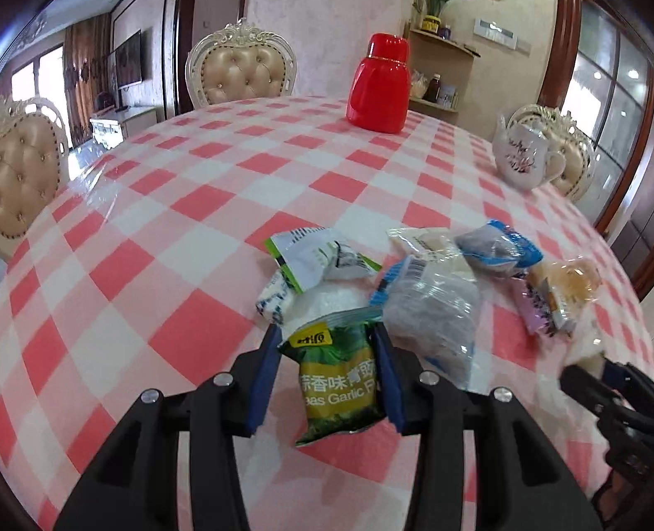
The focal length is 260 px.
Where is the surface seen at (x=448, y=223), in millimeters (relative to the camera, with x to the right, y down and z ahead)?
(144, -50, 277)

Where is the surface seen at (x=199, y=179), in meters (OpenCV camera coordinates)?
(-0.159, -0.108, 0.279)

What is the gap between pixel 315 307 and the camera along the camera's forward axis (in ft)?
0.575

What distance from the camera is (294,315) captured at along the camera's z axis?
168 mm

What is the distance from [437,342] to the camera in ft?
0.449

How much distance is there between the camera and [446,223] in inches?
10.87

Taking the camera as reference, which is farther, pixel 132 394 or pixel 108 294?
pixel 108 294

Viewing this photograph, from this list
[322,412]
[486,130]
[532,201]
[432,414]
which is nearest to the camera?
[432,414]

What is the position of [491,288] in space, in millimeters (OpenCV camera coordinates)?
(160, 22, 211)

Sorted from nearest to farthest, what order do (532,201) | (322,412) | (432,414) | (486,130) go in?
(432,414)
(322,412)
(532,201)
(486,130)

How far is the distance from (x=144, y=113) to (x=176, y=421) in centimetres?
310.5

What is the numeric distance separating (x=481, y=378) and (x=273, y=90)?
131.0 cm

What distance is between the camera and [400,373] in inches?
3.24

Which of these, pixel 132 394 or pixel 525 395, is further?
pixel 525 395

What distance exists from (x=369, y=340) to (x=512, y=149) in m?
0.555

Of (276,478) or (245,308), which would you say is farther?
(245,308)

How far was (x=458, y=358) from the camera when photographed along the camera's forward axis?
136 mm

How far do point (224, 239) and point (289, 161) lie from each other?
0.578 feet

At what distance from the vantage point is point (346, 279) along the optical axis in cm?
19.5

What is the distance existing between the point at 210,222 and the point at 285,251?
9.7cm

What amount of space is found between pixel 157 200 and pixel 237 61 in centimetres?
102.7

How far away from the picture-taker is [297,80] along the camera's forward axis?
1.141m

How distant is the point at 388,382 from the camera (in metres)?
0.086
